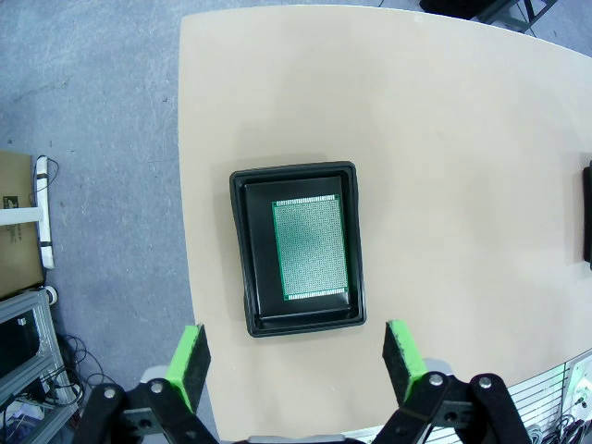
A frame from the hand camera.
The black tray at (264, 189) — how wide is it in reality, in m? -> About 0.13 m, judging by the image.
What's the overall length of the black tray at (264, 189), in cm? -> Estimated 19 cm.
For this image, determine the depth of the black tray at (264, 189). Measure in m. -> 0.38 m or so.
